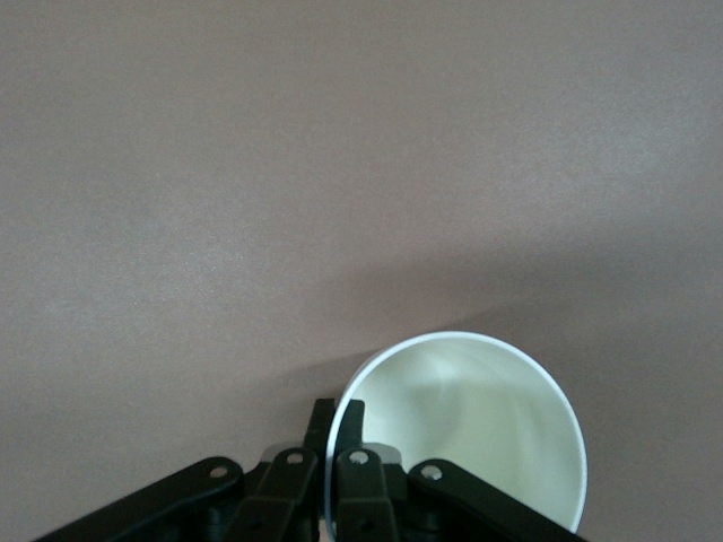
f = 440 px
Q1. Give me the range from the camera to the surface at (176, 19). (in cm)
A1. approx. 20.9 cm

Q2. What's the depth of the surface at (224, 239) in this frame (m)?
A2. approx. 0.208 m

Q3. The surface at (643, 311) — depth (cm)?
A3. approx. 21.3 cm

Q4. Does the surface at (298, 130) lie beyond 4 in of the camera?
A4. yes

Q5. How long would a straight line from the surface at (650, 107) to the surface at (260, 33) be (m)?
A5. approx. 0.194 m

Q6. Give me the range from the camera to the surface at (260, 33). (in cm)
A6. approx. 20.9 cm

